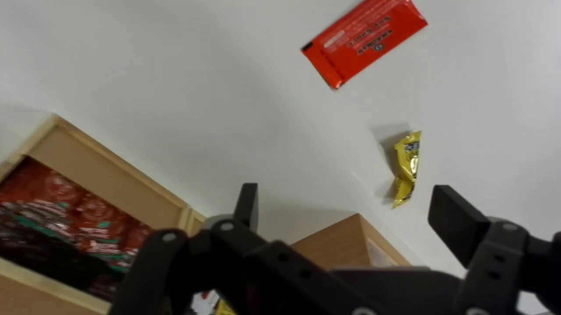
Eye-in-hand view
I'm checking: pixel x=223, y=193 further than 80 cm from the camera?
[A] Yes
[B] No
[B] No
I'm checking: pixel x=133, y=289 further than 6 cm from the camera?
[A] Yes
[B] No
[A] Yes
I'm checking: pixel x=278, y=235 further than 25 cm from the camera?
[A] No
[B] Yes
[B] Yes
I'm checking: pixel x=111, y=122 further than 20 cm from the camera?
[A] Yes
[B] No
[A] Yes
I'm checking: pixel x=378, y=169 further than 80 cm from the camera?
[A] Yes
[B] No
[B] No
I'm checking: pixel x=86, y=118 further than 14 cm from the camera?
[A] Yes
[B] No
[A] Yes
